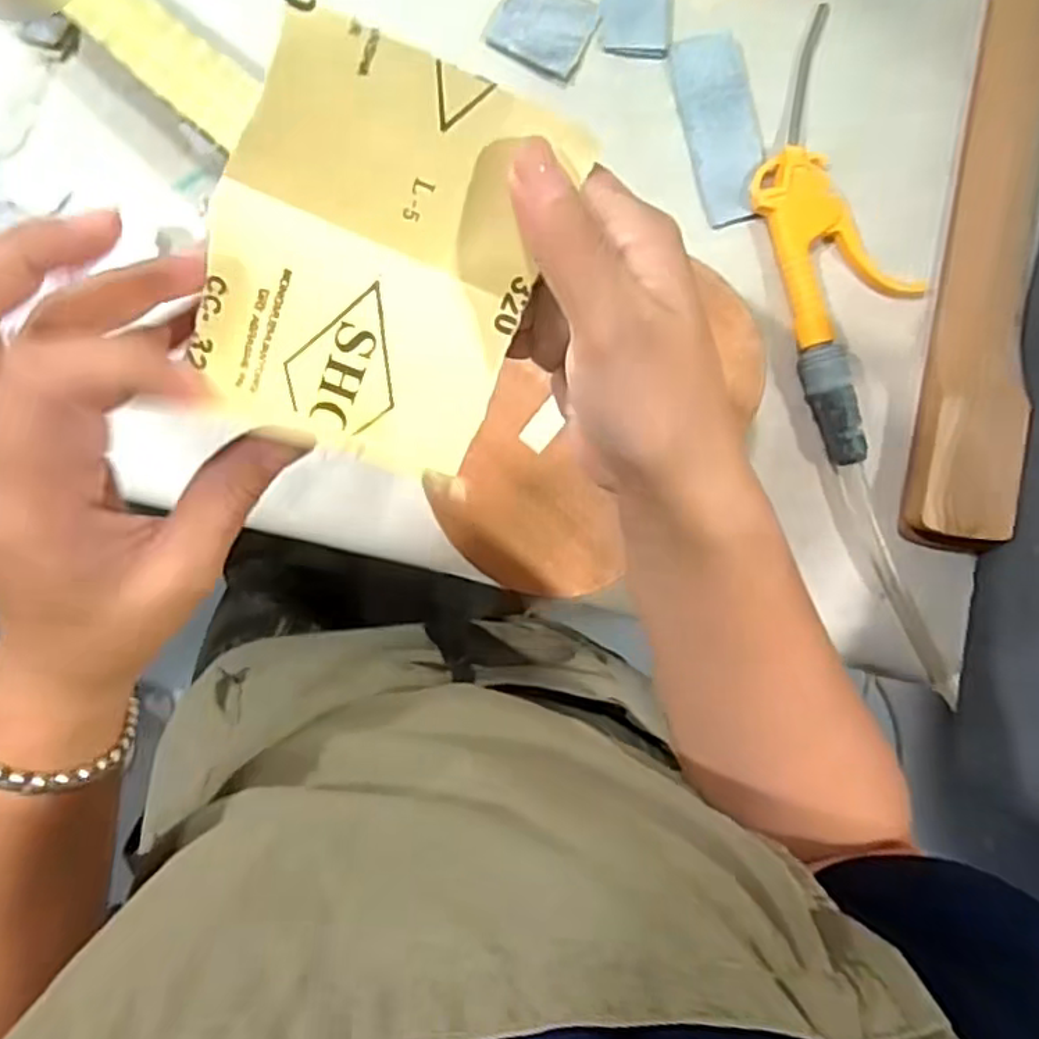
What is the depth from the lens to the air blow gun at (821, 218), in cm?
49.4
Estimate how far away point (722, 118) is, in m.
0.495
